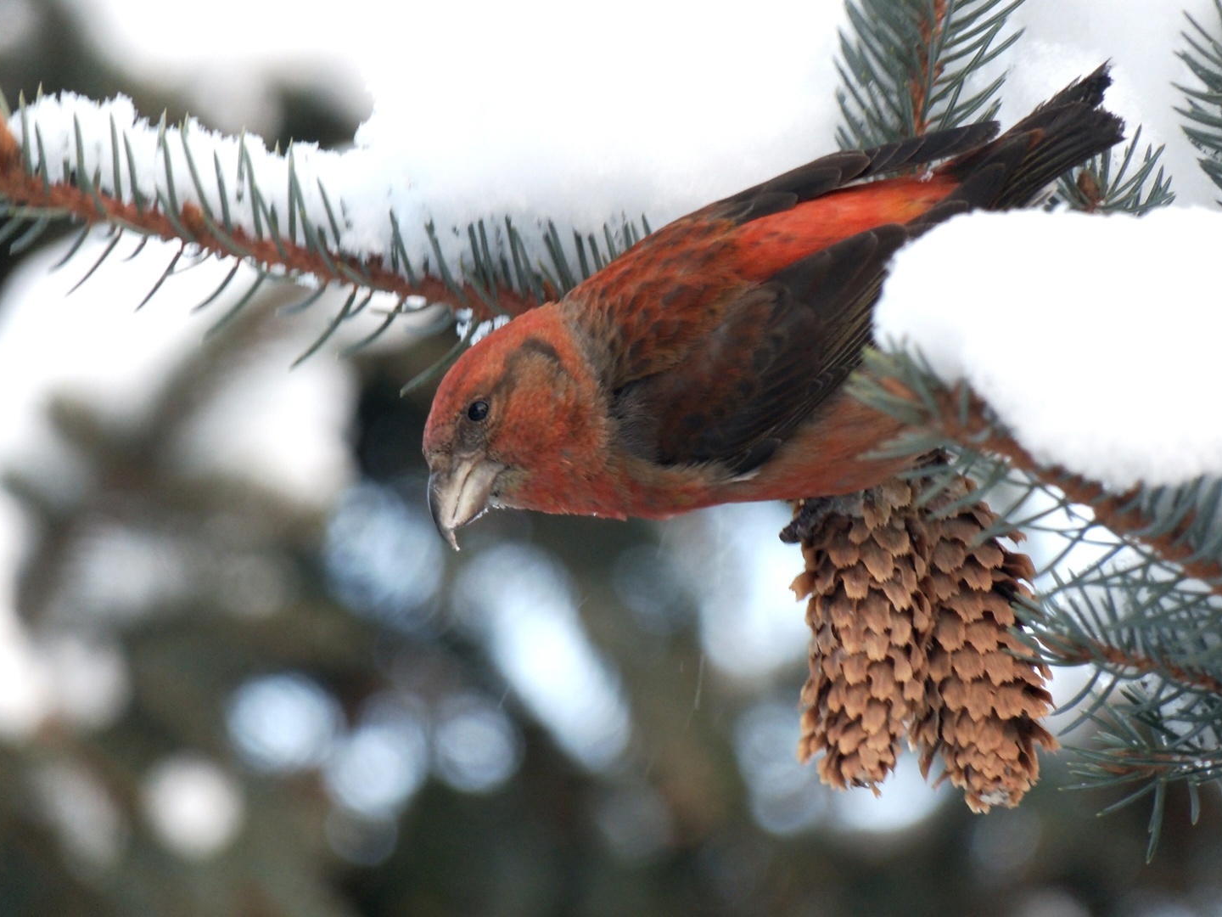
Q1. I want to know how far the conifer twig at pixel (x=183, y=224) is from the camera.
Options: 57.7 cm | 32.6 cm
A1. 32.6 cm

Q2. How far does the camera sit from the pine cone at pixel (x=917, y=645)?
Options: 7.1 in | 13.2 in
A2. 13.2 in

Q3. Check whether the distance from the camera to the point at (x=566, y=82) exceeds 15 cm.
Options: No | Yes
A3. Yes

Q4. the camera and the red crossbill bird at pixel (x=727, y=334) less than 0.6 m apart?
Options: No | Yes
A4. Yes

